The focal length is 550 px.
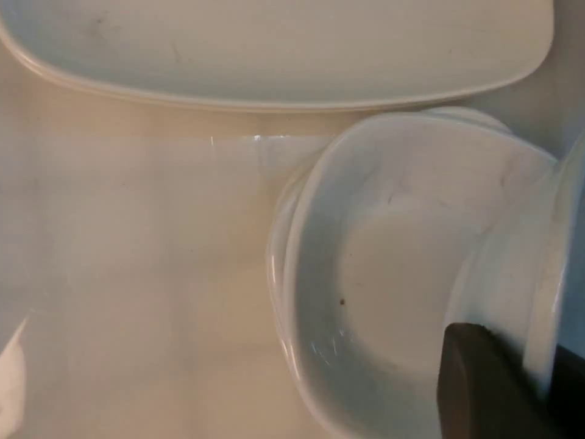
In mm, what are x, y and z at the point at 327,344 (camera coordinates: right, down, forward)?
(13, 46, 203)

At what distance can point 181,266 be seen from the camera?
22.6cm

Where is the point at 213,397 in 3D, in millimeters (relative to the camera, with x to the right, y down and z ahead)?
(-32, 73, 226)

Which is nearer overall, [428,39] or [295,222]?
[295,222]

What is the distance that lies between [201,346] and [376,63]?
5.56 inches

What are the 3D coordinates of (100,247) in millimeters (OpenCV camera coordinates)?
(-76, 11, 218)

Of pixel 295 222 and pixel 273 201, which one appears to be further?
pixel 273 201

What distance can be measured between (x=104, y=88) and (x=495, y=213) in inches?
6.30

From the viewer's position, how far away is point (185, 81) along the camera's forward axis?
0.691 ft

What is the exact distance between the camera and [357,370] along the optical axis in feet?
0.68

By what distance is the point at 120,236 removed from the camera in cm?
22.0

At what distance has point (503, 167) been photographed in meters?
0.22

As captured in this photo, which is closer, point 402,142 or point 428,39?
point 402,142

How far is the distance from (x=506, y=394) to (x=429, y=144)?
135 mm

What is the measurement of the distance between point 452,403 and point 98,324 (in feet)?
0.50

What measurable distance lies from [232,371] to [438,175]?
0.12 m

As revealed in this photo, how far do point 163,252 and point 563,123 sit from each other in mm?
205

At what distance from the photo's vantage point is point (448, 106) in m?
0.25

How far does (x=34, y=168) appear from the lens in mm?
213

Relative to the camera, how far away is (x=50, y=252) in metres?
0.21

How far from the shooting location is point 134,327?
0.22 m
